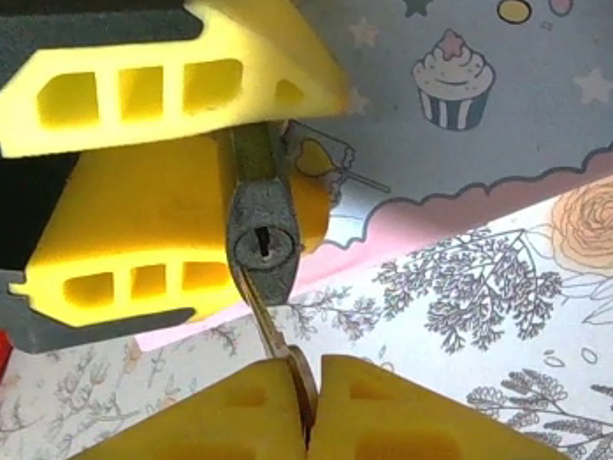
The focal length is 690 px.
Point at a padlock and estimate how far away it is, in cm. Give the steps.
Pixel: (264, 223)
Edges: (229, 215), (295, 215)
Size in pixels = 295 - 229 = 66 px
Physical size: about 1.1 cm
Depth = focal length * physical size / size in pixels = 690 * 1.1 / 66 = 11.5 cm
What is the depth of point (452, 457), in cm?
6.8
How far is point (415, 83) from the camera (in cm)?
14.0
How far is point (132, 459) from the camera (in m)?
0.067
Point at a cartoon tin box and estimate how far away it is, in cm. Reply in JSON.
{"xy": [501, 50], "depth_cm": 13.0}
